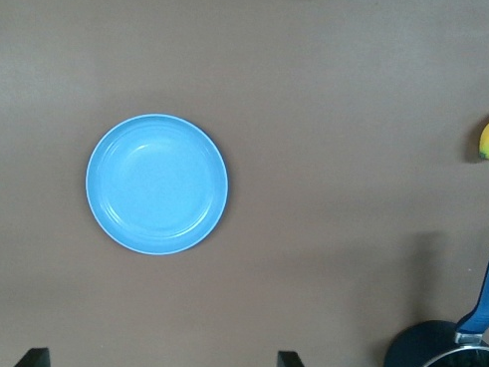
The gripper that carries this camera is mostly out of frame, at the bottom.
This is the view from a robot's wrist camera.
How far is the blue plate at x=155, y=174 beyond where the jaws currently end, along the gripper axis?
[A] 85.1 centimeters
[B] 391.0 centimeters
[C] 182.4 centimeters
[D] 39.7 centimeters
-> D
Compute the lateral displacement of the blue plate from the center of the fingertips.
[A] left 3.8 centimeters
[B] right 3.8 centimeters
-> A
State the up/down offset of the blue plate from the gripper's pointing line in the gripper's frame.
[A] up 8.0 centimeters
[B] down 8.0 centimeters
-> A
